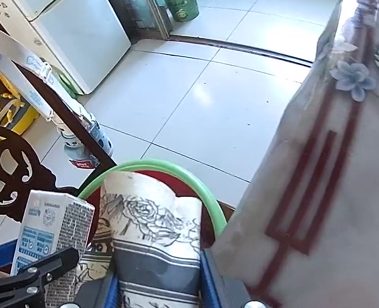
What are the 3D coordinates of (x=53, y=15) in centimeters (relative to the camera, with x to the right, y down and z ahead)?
(-66.9, -74.2, 117.7)

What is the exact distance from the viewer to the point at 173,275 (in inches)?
3.86

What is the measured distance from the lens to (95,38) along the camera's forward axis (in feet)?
4.821

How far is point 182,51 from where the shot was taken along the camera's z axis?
5.226 feet

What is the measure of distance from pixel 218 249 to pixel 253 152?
2.994 feet

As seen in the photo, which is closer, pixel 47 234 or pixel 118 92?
pixel 47 234

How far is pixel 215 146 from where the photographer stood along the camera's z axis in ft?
3.841

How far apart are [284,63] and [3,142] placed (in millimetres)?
1324

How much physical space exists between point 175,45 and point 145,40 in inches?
9.62

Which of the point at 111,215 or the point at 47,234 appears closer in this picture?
the point at 111,215

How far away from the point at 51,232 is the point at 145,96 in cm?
132.0

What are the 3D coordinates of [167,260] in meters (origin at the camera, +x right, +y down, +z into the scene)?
(-0.008, 0.040, 0.100)

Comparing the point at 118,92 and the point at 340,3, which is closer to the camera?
the point at 340,3

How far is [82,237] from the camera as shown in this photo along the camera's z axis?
0.664 ft

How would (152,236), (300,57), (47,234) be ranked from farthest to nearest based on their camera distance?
(300,57), (47,234), (152,236)

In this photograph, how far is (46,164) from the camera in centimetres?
137.6

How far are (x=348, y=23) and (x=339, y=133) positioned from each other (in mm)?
219

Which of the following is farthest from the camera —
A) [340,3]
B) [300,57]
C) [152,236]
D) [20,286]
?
[300,57]

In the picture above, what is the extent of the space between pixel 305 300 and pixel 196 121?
1.124m

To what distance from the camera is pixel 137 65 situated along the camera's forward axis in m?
1.621

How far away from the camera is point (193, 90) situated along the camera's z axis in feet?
4.542

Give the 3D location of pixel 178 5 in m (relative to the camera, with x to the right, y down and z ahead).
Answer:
(-0.055, -0.999, 1.677)

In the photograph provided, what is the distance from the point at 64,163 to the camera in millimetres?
1346
